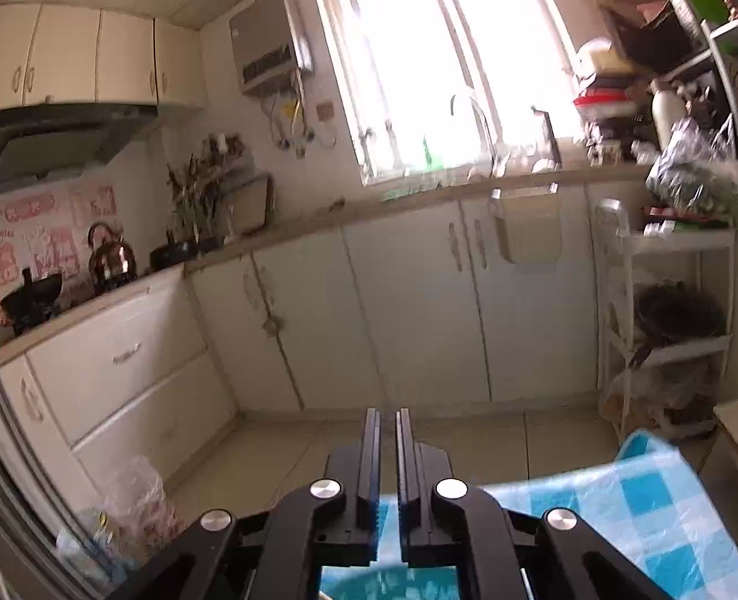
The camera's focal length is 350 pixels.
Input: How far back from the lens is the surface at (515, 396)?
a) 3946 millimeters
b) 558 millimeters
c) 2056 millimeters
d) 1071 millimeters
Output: d) 1071 millimeters
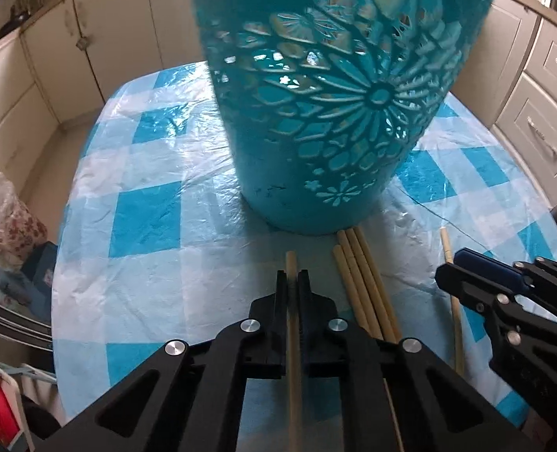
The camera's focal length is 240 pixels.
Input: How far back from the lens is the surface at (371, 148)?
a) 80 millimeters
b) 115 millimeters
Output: a) 80 millimeters
